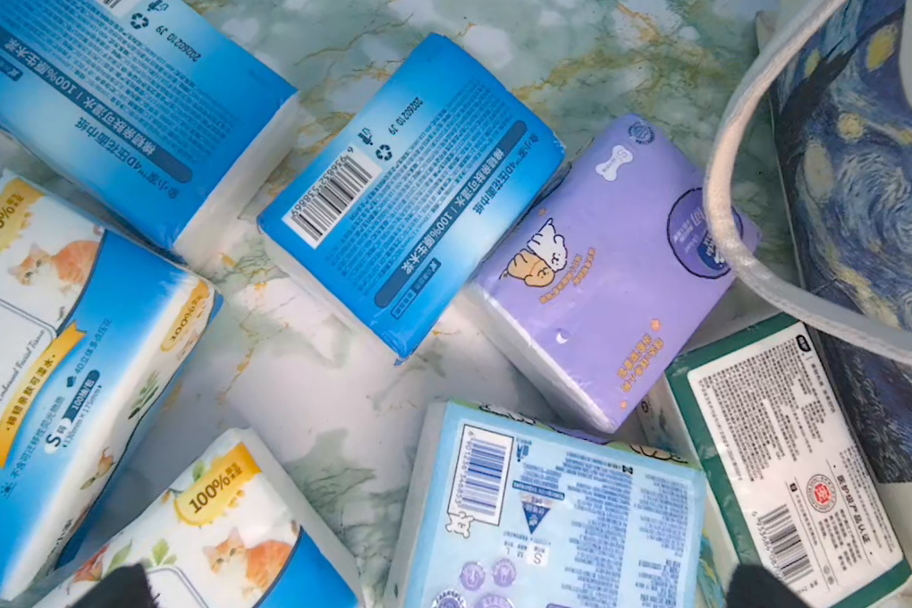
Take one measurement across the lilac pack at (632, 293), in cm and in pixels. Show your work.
True size ≈ 9.8 cm
Opposite edges: (536, 204), (685, 342)
Size in the image = sqrt((685 - 536)^2 + (342 - 204)^2) = 203 px
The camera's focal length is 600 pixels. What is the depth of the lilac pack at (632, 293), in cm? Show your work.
Distance from the camera = focal length * true size / size in the image = 600 * 9.8 / 203 = 29.0 cm
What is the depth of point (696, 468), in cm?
29.9
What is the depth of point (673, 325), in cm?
30.1
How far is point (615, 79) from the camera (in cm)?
39.3
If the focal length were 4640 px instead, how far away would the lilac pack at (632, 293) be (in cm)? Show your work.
Distance from the camera = focal length * true size / size in the image = 4640 * 9.8 / 203 = 224.0 cm
